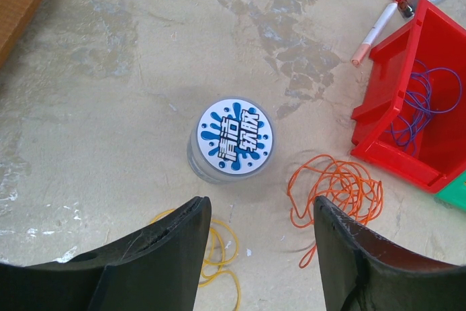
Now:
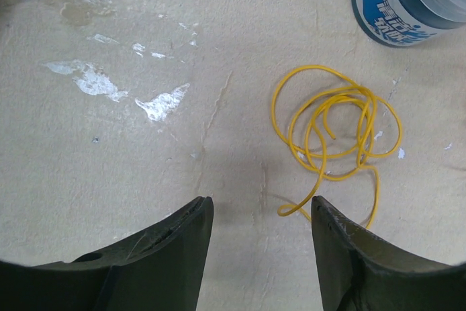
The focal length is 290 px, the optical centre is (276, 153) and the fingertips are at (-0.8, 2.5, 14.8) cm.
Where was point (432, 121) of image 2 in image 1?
[266, 224]
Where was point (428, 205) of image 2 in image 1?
[279, 283]
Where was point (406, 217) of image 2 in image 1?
[265, 297]
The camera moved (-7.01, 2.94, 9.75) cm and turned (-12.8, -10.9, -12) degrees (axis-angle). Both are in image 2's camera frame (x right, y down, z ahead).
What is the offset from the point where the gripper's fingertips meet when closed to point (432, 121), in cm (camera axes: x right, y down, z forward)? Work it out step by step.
Match in image 1: (266, 224)
Lens distortion: small
With the camera's turn undone = (266, 224) rotated by (12.8, 10.9, 12) degrees = (313, 161)
Shift in x = 313 - 432 = -119 px
Pixels from centre = 313 - 276 = 37 px
Depth = (focal length * move right - pixels from centre * move ahead) / shift = (290 * (-7.01) - 37 * 9.75) / (-119) = (-2032.9 - 360.75) / (-119) = -2393.65 / (-119) = 20.1 cm
Right of the camera ~ 11.0 cm
Down from the camera ~ -2.2 cm
From the fingertips = (right, down, depth) - fingertips = (11.0, -2.2, 20.1) - (-0.8, 2.5, 14.8) = (11.8, -4.7, 5.3) cm
Between the fingers? no
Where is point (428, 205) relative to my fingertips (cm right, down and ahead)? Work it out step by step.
Match in image 1: (279, 283)
Lens distortion: small
With the camera's turn undone = (279, 283) rotated by (12.8, 10.9, 12) degrees = (313, 216)
Shift in x = 313 - 428 = -115 px
Pixels from centre = 313 - 276 = 37 px
Depth = (focal length * move right - pixels from centre * move ahead) / shift = (290 * (-7.01) - 37 * 9.75) / (-115) = (-2032.9 - 360.75) / (-115) = -2393.65 / (-115) = 20.8 cm
Right of the camera = (x - centre x) * depth / focal length = (428 - 276) * 20.8 / 290 = 10.9 cm
Down from the camera = (y - centre y) * depth / focal length = (205 - 153) * 20.8 / 290 = 3.7 cm
From the fingertips = (right, down, depth) - fingertips = (10.9, 3.7, 20.8) - (-0.8, 2.5, 14.8) = (11.7, 1.2, 6.0) cm
Between the fingers? no
